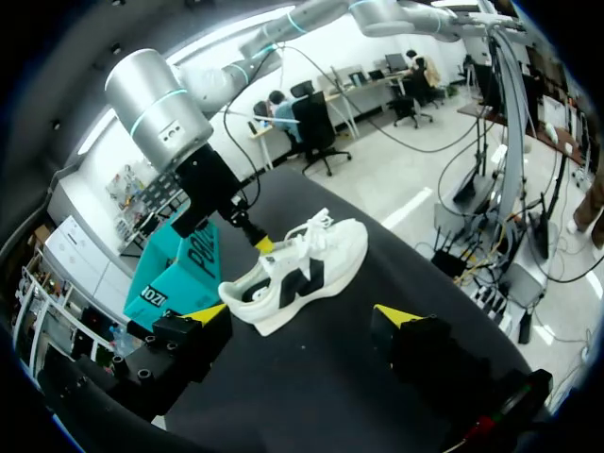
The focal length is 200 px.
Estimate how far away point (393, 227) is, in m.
1.347
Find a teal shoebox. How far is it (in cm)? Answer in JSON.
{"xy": [176, 276], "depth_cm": 37.2}
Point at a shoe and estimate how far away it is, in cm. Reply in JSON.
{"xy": [309, 268], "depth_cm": 32.1}
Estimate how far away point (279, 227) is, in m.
0.562
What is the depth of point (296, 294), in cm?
32.1
